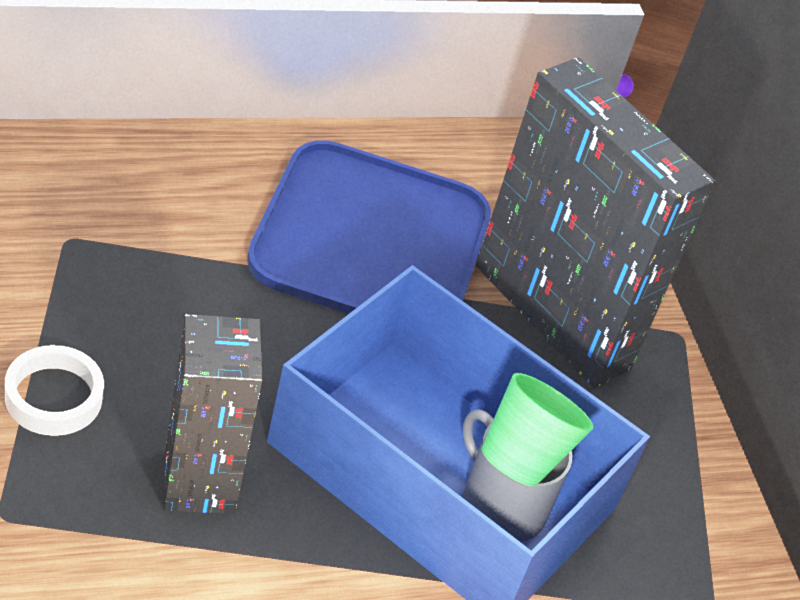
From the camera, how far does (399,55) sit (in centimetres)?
199.1

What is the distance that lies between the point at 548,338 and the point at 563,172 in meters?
0.211

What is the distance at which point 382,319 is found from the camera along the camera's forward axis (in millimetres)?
1736

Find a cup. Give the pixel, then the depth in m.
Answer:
(533, 430), 1.543 m

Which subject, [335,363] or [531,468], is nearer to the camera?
[531,468]

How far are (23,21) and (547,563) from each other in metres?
0.817

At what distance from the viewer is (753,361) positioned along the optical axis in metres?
1.973

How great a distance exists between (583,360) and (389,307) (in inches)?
9.16

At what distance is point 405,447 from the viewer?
1713mm

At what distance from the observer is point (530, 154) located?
176.4 centimetres

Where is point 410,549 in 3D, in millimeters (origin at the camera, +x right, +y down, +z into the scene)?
(10, 240, 1622)

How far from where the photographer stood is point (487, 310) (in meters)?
1.871

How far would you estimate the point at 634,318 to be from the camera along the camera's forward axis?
175.6cm

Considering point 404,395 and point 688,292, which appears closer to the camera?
point 404,395

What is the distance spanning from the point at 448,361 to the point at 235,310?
0.774ft

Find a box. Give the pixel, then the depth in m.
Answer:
(591, 220), 1.724 m

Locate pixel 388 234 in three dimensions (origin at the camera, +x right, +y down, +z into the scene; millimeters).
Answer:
(-13, -75, 1918)

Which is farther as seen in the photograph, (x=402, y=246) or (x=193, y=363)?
(x=402, y=246)

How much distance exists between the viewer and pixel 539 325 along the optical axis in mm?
1858
